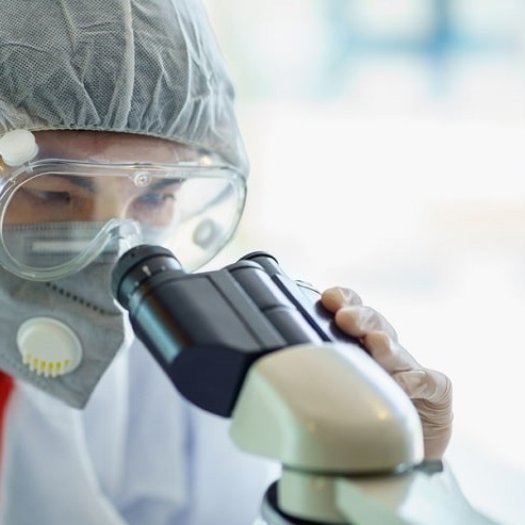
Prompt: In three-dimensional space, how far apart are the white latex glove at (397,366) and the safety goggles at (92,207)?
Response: 7.6 inches.

